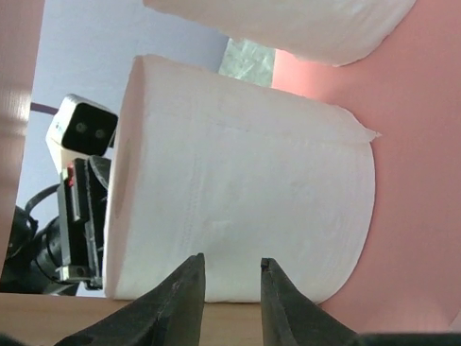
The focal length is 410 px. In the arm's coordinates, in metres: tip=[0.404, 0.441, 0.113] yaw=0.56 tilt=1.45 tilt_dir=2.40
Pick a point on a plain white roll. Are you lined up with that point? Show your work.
Plain white roll: at (243, 180)
Spot straight below the gripper: (230, 265)
Gap right in the image ~ 0.013 m
Gap up in the image ~ 0.028 m
Image right, in the arm's axes = (cos(yaw), sin(yaw)) = (cos(0.56), sin(0.56)) = (0.847, 0.531)
Image up, in the arm's axes = (-sin(yaw), cos(yaw)) = (-0.531, 0.847)
Move = gap right * image right + gap up * image up = 0.013 * (0.847, 0.531) + 0.028 * (-0.531, 0.847) = (-0.004, 0.031) m
Target = tip + move = (0.404, 0.441) + (-0.004, 0.031) = (0.400, 0.472) m
Distance to move = sqrt((-0.004)**2 + 0.031**2) = 0.031 m
Lined up (within 0.02 m)? 0.031 >= 0.02, so no
